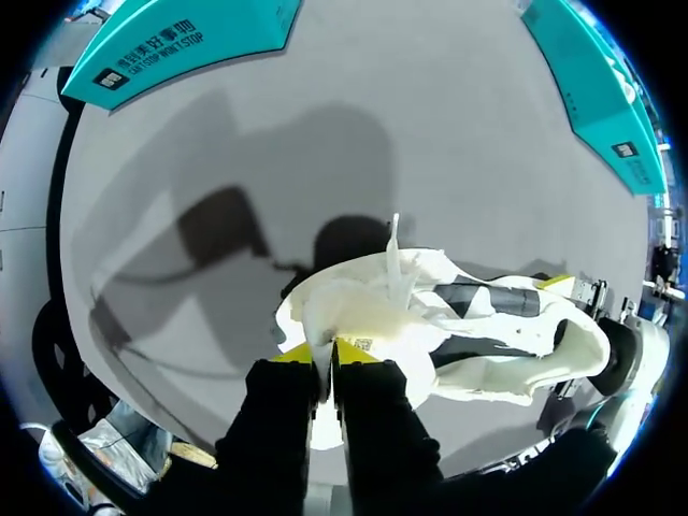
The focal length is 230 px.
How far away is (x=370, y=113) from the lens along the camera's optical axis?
0.176 meters

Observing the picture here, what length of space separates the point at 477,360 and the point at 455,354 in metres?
0.030

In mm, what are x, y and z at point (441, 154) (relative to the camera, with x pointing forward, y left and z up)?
(176, -95, 94)

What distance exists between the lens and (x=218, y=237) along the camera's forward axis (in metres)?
0.199

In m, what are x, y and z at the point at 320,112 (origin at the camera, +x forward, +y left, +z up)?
(0.179, 0.014, 0.133)

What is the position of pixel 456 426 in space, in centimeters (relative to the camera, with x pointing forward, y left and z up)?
(20.9, -16.0, -22.6)

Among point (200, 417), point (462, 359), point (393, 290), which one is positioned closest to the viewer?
point (393, 290)

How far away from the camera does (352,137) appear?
0.180 metres

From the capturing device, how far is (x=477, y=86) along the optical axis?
160mm

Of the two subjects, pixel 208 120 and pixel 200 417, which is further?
pixel 200 417

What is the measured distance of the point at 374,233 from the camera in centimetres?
18.9

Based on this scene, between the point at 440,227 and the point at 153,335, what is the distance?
0.368 m

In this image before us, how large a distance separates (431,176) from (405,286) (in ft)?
0.326

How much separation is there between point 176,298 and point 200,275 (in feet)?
0.166

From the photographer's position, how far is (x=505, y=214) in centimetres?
17.7

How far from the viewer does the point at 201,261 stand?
203mm

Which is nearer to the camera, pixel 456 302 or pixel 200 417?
pixel 456 302

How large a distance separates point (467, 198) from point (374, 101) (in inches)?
4.88

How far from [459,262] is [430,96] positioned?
0.544 ft

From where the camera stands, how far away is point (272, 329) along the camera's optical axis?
0.673 ft

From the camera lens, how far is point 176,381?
8.98 inches

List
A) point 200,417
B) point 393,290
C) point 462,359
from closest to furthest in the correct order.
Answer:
point 393,290
point 462,359
point 200,417

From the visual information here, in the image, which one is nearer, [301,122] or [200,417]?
[301,122]
